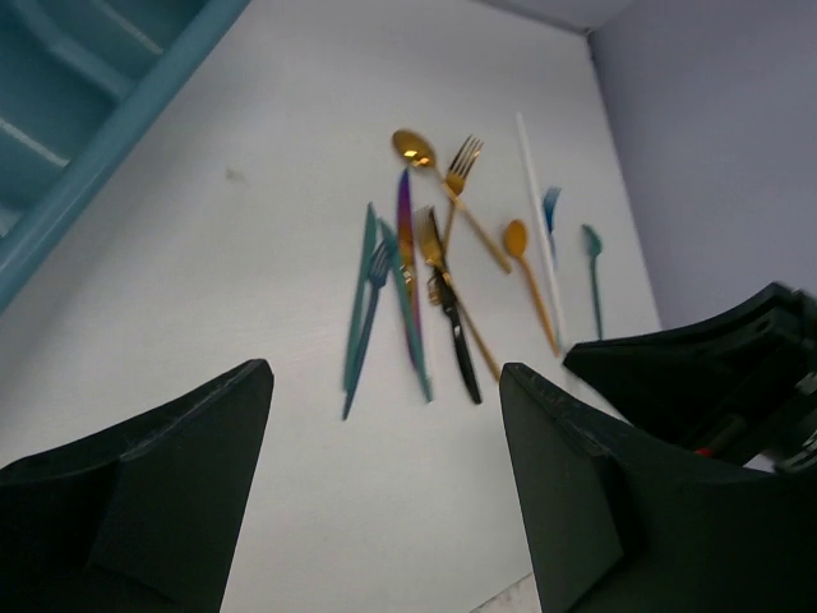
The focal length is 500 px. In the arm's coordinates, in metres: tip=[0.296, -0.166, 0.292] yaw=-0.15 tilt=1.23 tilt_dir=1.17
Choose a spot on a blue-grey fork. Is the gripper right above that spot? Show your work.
Blue-grey fork: pixel (381, 258)
Going straight down, the gripper lands at: (185, 416)
Gap right in the image ≈ 0.162 m
Gap up in the image ≈ 0.160 m
Image right, in the arm's axes = (cos(yaw), sin(yaw)) = (cos(-0.15), sin(-0.15)) = (0.989, -0.149)
Image up, in the arm's axes = (-sin(yaw), cos(yaw)) = (0.149, 0.989)
Move = gap right × image right + gap up × image up = 0.162 × (0.989, -0.149) + 0.160 × (0.149, 0.989) = (0.184, 0.134) m
Target = tip + move = (0.296, -0.166) + (0.184, 0.134) = (0.480, -0.032) m
Distance to move = √(0.184² + 0.134²) = 0.228 m
Lined up (within 0.02 m)? 0.228 ≥ 0.02, so no
